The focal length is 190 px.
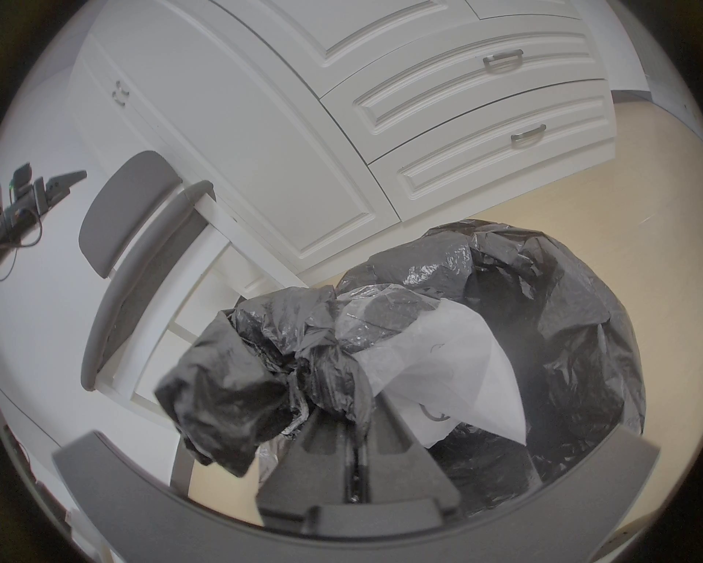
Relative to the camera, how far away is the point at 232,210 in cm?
51.7

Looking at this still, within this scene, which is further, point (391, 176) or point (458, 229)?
point (391, 176)

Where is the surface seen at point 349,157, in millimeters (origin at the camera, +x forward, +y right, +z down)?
(392, -4, -289)

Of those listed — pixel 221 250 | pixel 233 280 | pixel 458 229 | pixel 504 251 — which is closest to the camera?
pixel 504 251

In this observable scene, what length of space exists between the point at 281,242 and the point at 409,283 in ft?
1.83

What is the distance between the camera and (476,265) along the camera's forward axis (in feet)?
0.41

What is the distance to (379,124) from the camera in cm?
33.2

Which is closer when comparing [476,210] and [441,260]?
[441,260]

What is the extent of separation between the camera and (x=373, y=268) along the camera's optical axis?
161 millimetres

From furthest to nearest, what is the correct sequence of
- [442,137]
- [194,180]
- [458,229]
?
[194,180] > [442,137] > [458,229]

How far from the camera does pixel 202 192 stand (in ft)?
0.63

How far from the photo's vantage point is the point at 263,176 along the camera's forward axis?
0.44m

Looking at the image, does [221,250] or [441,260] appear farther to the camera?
[221,250]

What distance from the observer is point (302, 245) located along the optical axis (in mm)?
601

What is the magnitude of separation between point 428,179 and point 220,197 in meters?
0.59

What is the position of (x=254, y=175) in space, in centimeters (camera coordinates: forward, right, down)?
(43.5, -26.0, -28.7)

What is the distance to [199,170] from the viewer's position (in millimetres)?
415

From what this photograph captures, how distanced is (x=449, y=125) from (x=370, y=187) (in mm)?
235

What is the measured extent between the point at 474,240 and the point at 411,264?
0.05m

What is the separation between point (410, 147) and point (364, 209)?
0.640ft

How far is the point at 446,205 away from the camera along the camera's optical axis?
456 mm

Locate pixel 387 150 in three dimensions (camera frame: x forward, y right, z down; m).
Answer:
(0.373, 0.083, -0.295)

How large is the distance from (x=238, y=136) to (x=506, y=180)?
69.1cm
